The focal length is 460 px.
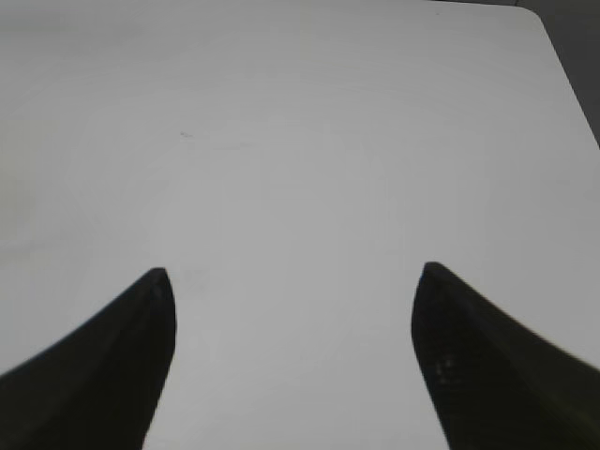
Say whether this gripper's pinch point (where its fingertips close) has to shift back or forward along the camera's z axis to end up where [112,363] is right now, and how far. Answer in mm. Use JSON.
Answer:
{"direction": "back", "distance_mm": 37}

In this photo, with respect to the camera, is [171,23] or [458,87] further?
[171,23]

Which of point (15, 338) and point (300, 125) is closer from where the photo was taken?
point (15, 338)

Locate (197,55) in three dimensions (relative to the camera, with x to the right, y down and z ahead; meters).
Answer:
(-0.119, -0.173, 0.525)

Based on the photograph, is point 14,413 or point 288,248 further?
point 288,248

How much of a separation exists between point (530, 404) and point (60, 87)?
52.6cm

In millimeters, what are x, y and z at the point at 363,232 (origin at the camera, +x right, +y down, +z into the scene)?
(51, 20, 381)

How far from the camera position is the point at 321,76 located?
1.672 ft

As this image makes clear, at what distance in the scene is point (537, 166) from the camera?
43.2 cm

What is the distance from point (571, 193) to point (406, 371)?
0.233m

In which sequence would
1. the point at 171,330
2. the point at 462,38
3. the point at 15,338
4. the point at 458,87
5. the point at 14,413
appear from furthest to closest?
the point at 462,38 > the point at 458,87 > the point at 15,338 > the point at 171,330 > the point at 14,413

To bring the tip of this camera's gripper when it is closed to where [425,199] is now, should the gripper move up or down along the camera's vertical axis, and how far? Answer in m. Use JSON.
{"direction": "up", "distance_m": 0.033}

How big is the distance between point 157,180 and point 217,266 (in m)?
0.108

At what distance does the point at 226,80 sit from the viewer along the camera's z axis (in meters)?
0.500

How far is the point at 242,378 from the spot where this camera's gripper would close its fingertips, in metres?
0.208

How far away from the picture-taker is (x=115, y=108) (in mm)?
466

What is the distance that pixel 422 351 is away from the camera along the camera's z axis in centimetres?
11.4

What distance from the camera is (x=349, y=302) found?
0.341m

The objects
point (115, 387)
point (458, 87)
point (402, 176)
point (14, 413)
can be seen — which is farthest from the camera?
point (458, 87)

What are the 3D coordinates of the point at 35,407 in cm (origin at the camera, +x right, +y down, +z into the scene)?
(-3.7, 2.8, 6.4)

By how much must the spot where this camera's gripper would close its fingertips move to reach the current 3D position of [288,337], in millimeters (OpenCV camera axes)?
(-9, 65, 203)

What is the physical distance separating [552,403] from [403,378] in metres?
0.263

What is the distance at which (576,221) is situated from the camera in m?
0.394

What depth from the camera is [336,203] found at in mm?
398

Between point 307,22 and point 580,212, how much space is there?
374 mm

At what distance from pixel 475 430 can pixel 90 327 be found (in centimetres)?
7.6

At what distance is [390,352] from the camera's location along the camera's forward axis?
0.319m
